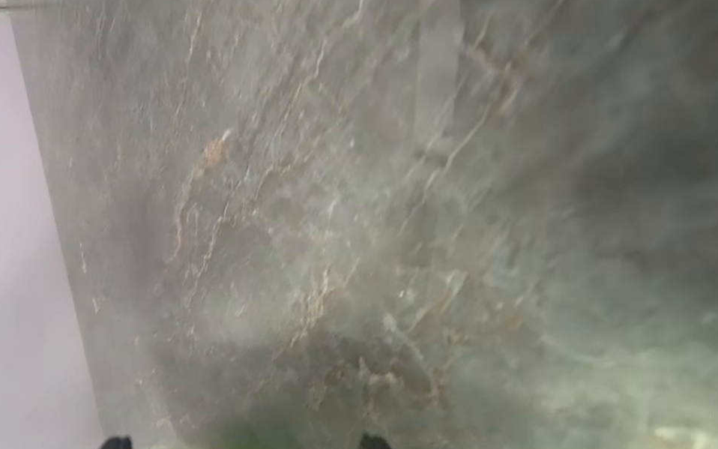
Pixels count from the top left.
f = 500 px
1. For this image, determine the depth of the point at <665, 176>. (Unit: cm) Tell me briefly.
The point at <665, 176> is at a depth of 11.4 cm.
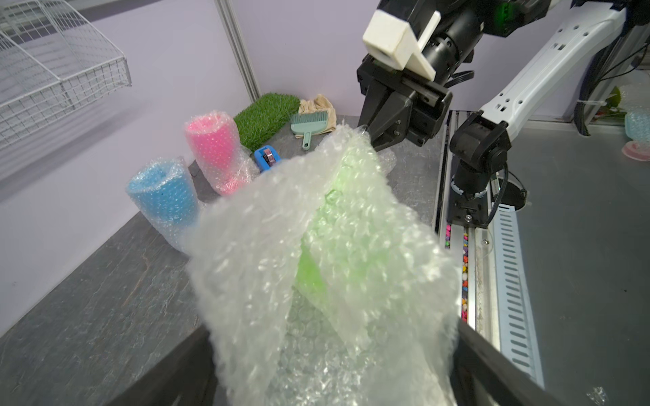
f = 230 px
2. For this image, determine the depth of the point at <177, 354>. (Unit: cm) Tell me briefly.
The point at <177, 354> is at a depth of 7.2 cm.
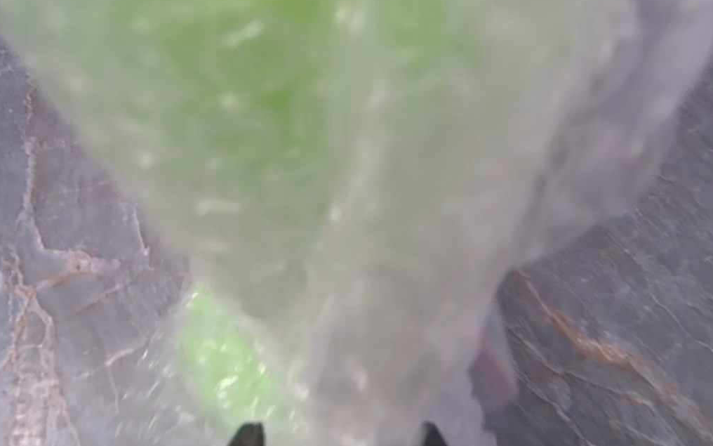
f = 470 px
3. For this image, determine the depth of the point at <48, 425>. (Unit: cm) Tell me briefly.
The point at <48, 425> is at a depth of 14.4 cm.
